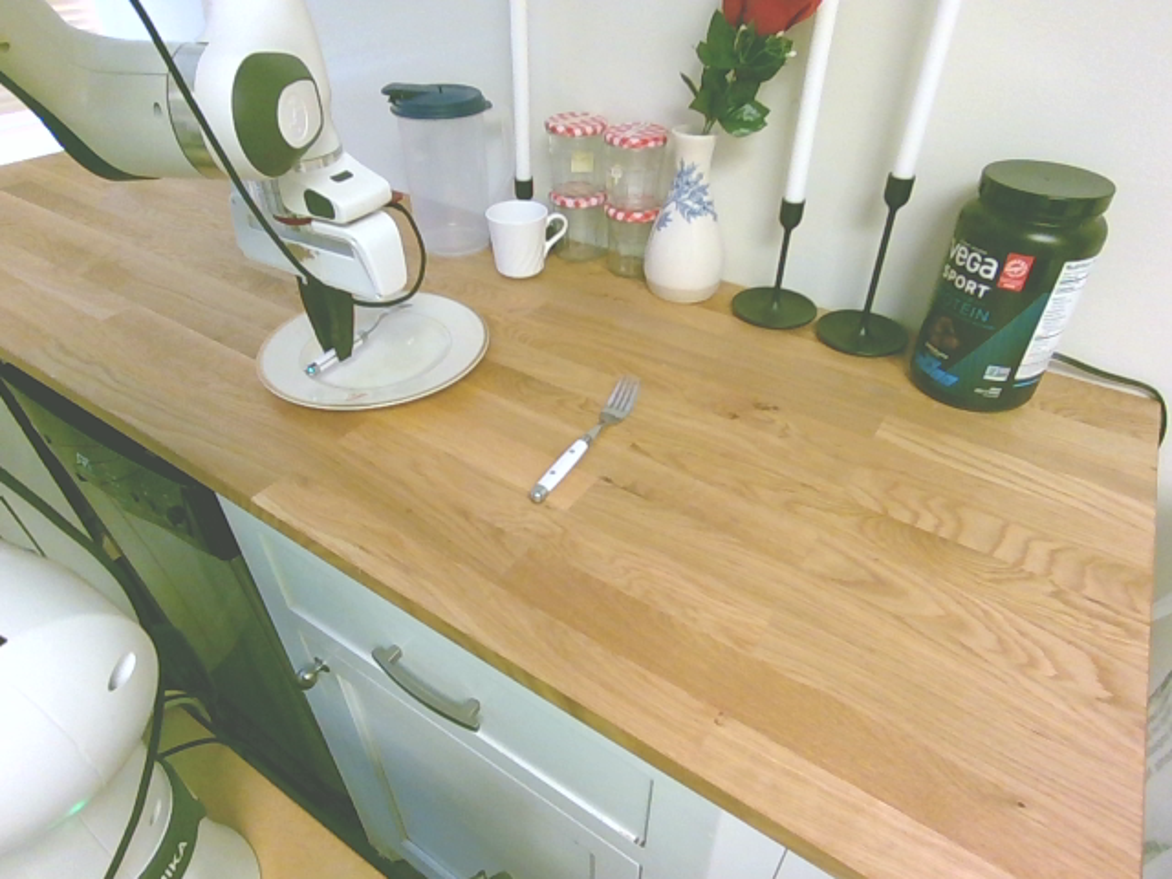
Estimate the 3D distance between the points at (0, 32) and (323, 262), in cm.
28.5
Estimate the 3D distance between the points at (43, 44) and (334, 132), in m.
0.220
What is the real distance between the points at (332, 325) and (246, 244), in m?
0.116
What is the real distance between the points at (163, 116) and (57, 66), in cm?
6.3
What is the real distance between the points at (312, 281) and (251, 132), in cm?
22.3
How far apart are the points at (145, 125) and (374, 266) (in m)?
0.196
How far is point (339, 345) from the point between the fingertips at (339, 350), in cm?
2.5
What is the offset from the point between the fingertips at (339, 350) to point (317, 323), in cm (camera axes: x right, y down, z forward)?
-1.4, -2.6, -2.7
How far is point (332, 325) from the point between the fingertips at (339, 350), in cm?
4.5
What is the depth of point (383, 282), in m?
0.660
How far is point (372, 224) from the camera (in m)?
0.642
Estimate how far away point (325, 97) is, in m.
0.609
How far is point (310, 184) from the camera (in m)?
0.618
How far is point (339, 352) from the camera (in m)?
0.762
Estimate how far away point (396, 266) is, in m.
0.669
